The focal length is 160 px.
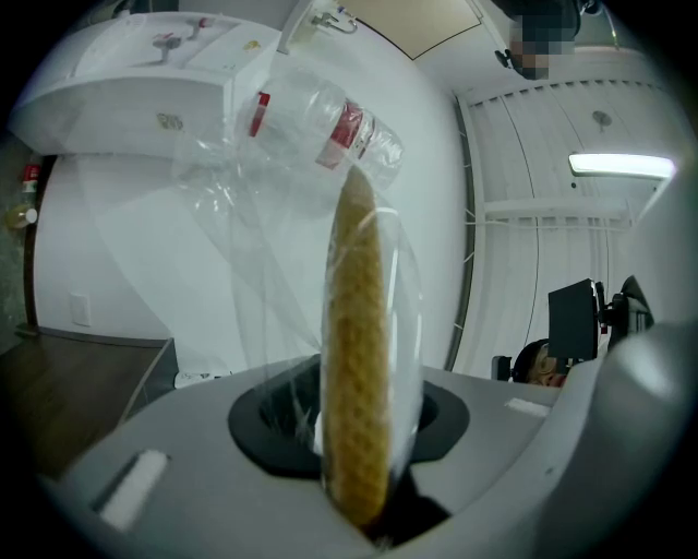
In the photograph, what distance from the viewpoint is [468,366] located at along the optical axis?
1.334m

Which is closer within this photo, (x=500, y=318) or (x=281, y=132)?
(x=281, y=132)

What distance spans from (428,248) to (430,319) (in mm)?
514

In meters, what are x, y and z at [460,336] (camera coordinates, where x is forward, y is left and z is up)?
(1.403, -1.106, -0.593)

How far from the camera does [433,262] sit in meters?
1.062

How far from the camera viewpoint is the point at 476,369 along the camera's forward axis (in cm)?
127.1

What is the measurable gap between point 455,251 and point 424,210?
59.6 cm

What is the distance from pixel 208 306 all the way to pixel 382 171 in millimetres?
627

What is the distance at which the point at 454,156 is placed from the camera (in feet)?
4.196

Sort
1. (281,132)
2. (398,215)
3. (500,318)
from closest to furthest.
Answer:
1. (281,132)
2. (398,215)
3. (500,318)

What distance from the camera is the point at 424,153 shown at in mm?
942

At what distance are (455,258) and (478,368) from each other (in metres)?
1.125

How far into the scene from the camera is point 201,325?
362 mm

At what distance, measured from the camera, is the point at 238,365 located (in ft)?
1.405

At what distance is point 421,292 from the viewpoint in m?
0.996

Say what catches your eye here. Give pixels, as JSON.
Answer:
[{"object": "plastic bag", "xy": [410, 285]}]

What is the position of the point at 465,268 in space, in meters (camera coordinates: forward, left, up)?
(1.463, -1.168, 0.094)

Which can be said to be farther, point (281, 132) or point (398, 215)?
point (398, 215)
